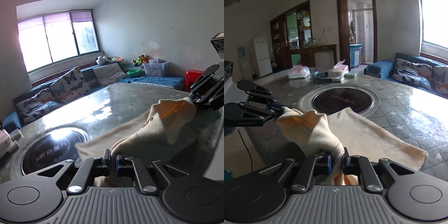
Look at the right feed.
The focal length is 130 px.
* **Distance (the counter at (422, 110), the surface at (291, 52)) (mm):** 2938
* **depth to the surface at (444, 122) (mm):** 340
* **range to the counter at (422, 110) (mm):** 411
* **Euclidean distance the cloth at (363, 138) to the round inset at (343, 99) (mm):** 230
